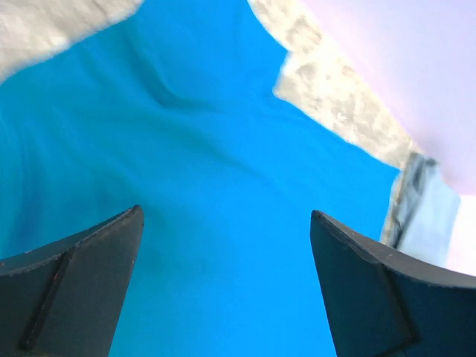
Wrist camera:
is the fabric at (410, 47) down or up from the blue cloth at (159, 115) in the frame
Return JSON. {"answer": "up"}
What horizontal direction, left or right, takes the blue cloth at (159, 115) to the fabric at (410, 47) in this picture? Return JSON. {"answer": "right"}
